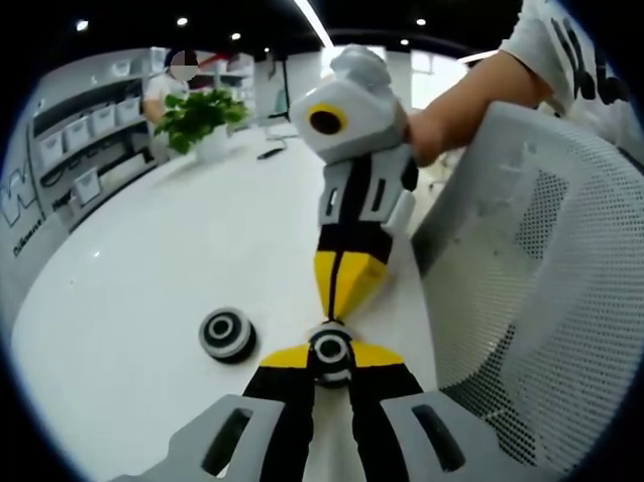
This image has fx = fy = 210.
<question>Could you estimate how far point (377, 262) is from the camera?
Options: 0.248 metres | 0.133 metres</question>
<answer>0.133 metres</answer>
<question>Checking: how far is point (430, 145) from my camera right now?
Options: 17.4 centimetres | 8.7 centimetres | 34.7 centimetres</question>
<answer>17.4 centimetres</answer>
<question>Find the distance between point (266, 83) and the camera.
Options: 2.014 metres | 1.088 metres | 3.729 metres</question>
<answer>3.729 metres</answer>
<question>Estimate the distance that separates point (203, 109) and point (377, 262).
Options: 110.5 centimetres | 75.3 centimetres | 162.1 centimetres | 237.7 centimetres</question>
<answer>75.3 centimetres</answer>
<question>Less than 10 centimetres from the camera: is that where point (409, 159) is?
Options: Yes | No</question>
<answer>No</answer>
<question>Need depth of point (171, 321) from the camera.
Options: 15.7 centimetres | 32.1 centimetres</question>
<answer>15.7 centimetres</answer>
